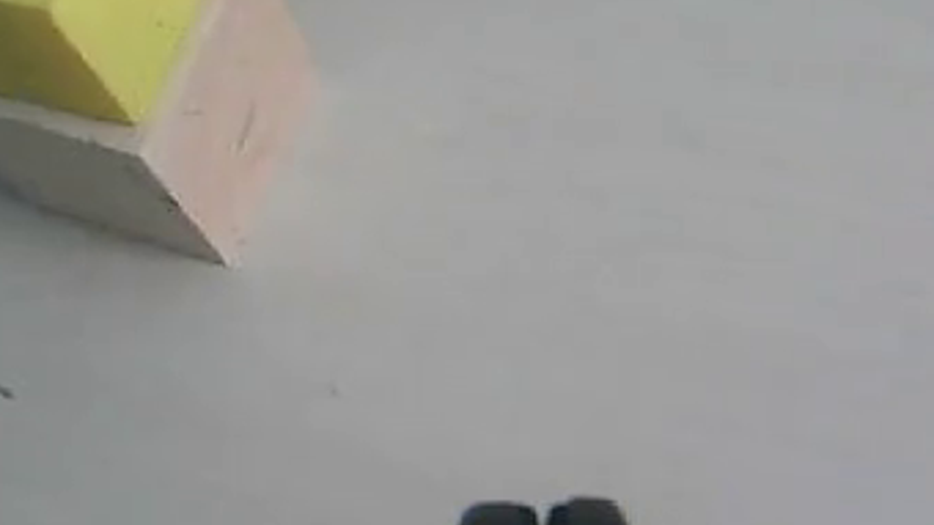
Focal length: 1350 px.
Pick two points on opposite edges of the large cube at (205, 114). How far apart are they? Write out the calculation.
Actual span ≈ 10.6 cm
Edge pixels: (23, 194), (308, 70)
Span in the image = sqrt((308 - 23)^2 + (194 - 70)^2) = 311 px
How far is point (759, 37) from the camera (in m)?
0.476
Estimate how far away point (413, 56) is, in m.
0.491
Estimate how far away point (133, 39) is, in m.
0.384
